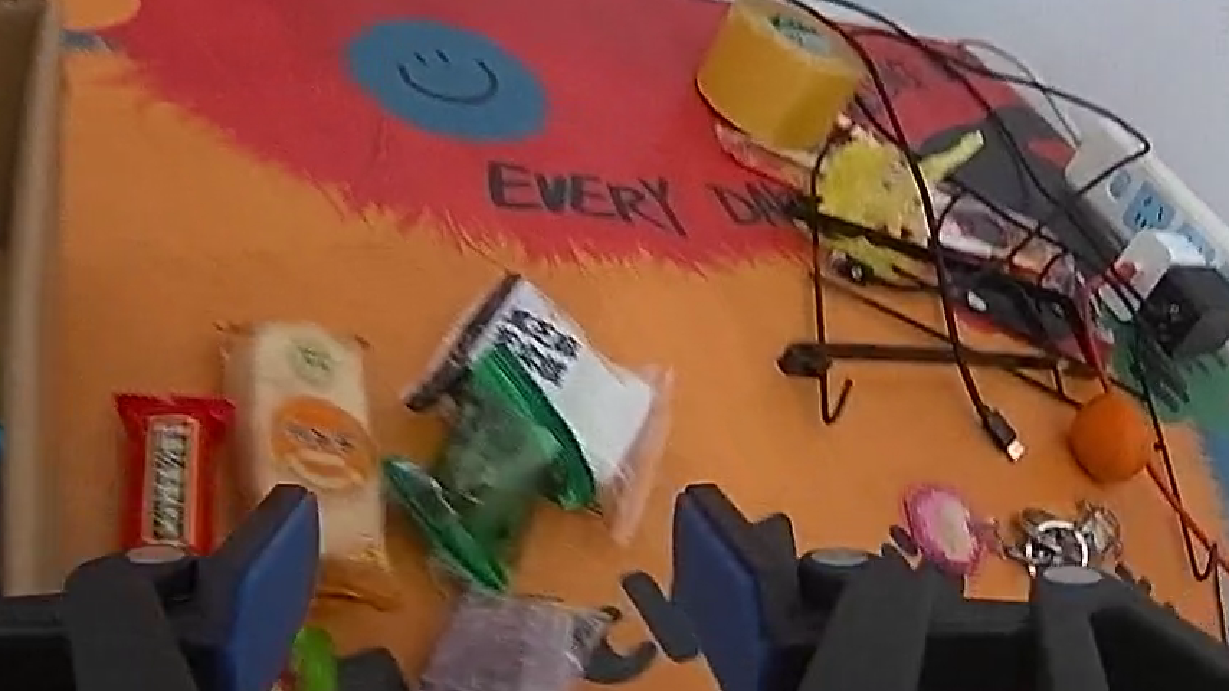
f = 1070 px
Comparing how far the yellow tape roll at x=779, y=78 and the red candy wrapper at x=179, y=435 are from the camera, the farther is the yellow tape roll.
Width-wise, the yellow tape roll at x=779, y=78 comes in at 7 centimetres.
